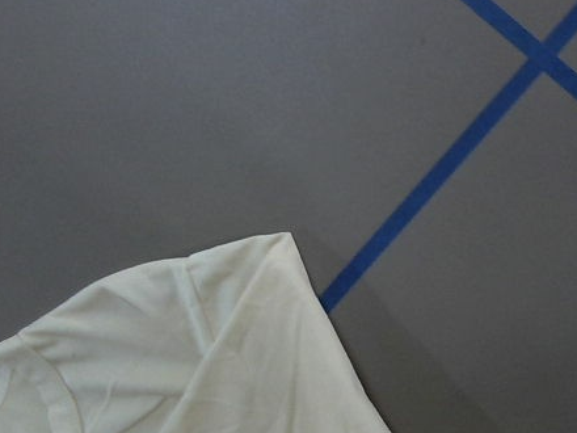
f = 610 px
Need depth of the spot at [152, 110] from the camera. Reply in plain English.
I'd estimate 12.6 inches.
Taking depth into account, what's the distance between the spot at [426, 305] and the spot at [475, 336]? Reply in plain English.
Around 1.1 inches, point to point.
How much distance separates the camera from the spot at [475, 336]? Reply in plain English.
About 11.6 inches from the camera.
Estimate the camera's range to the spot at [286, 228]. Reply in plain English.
It's about 12.1 inches away.
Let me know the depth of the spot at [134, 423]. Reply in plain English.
Somewhere near 12.3 inches.
